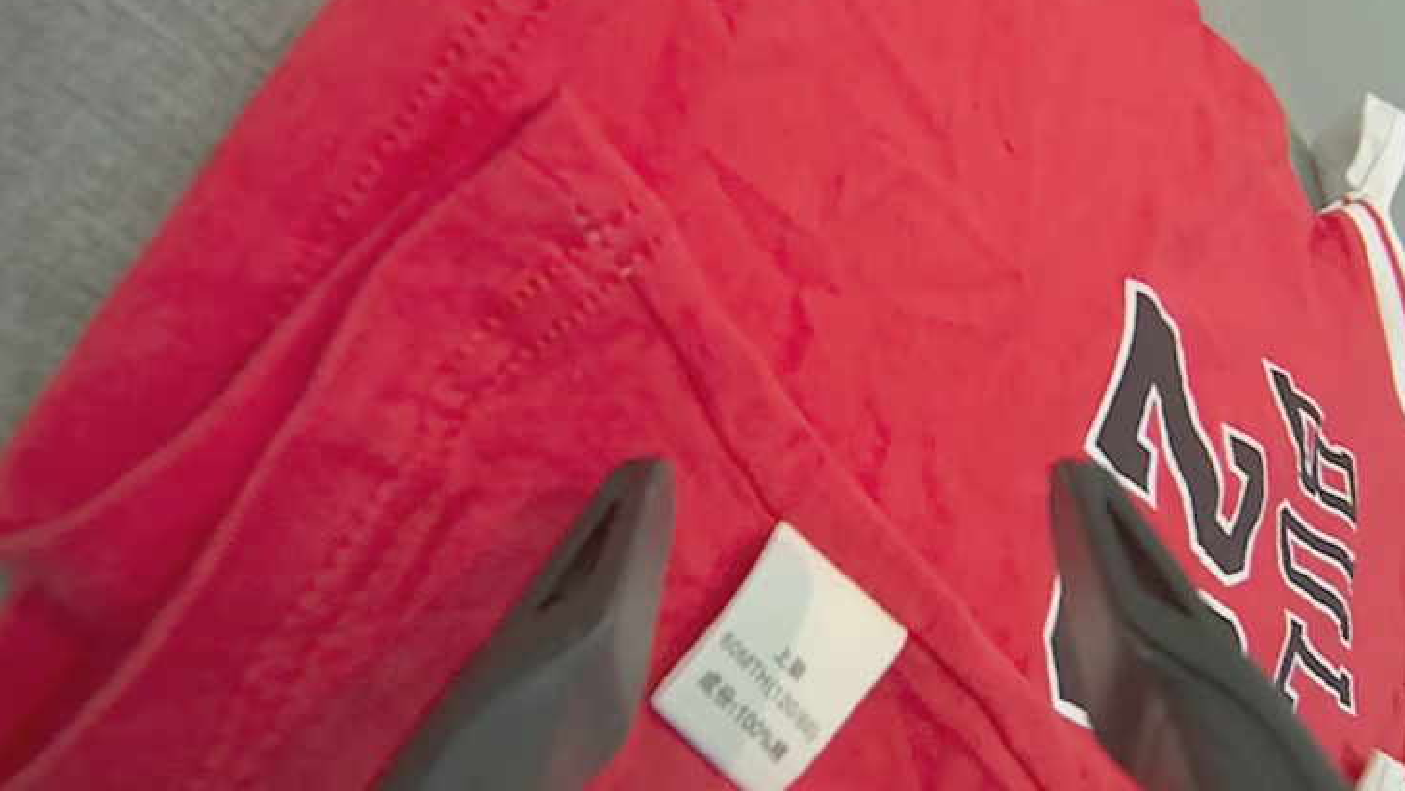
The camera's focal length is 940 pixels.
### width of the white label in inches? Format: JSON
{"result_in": 1.2}

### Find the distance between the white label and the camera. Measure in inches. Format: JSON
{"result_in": 4.8}

